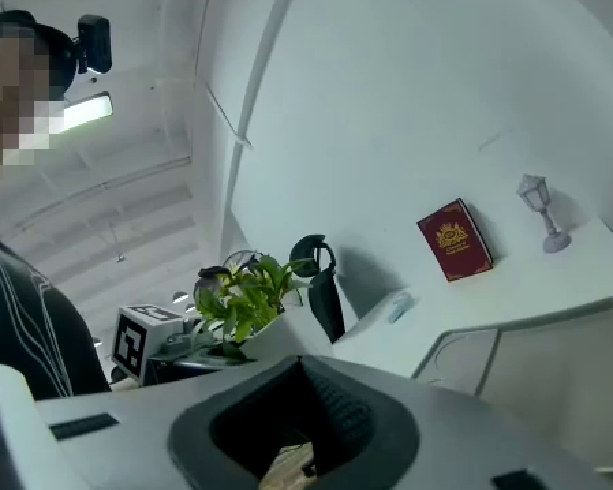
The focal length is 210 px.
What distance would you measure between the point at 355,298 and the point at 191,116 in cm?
258.8

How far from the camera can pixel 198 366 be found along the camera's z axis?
152 mm

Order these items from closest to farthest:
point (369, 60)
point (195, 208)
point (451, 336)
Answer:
point (451, 336) → point (369, 60) → point (195, 208)

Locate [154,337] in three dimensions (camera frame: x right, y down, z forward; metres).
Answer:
(-0.145, 0.089, 0.161)

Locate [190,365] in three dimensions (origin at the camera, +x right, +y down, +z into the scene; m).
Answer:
(-0.102, 0.106, 0.152)

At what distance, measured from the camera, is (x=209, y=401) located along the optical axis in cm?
6.3

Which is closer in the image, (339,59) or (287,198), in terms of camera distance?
(339,59)

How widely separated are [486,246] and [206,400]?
2.302 ft

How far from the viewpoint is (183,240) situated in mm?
4171

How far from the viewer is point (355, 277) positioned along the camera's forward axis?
1.03m

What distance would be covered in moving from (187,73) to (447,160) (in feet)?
7.54

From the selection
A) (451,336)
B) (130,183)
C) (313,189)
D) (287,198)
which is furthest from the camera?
(130,183)

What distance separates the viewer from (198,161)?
2.41 meters

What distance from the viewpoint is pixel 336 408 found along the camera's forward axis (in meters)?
0.08

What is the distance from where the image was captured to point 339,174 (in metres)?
0.86

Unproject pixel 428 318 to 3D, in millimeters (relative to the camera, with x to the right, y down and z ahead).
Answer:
(310, 188, 466)

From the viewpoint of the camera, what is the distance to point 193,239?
170.27 inches

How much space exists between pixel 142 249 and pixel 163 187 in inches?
58.46

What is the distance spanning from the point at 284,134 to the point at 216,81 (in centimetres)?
95.3

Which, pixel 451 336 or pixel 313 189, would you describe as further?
pixel 313 189

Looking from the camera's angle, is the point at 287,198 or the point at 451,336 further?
the point at 287,198

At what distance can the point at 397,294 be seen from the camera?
30.82 inches

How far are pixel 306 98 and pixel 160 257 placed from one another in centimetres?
464.3
